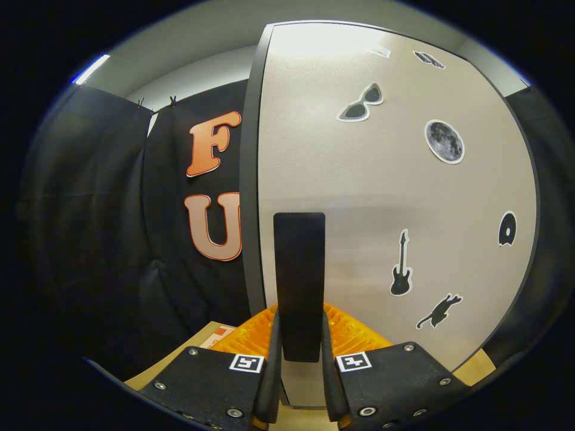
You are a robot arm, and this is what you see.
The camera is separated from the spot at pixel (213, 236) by 77.5 cm.
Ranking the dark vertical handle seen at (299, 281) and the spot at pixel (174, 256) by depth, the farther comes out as the spot at pixel (174, 256).
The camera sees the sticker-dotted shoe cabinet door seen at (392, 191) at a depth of 12.7 cm.
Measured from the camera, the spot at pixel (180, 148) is 80.5 cm away.
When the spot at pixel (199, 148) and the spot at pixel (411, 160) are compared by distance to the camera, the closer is the spot at pixel (411, 160).
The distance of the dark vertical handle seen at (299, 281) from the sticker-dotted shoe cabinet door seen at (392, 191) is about 9.7 cm.
